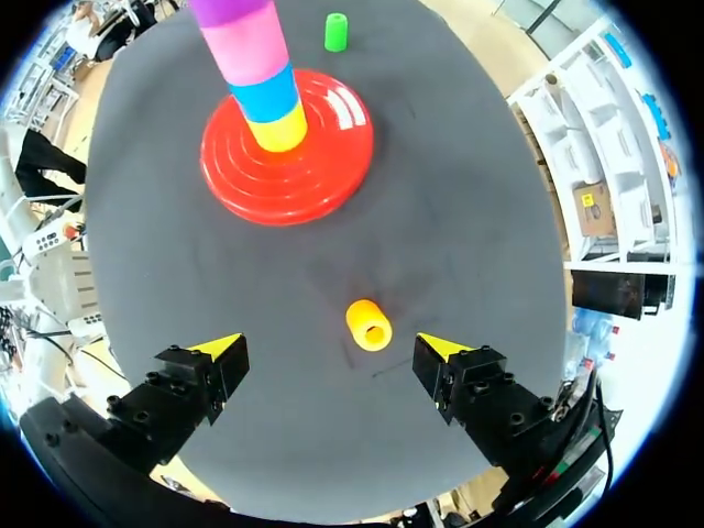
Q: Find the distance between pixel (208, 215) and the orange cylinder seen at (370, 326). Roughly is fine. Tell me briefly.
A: Pixel (208, 215) and the orange cylinder seen at (370, 326) sit about 184mm from each other.
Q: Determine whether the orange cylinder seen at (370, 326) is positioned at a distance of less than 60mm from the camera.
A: Nope
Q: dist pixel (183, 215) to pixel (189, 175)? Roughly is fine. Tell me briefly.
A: distance from pixel (183, 215) to pixel (189, 175) is roughly 45mm
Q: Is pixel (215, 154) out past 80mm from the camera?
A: Yep
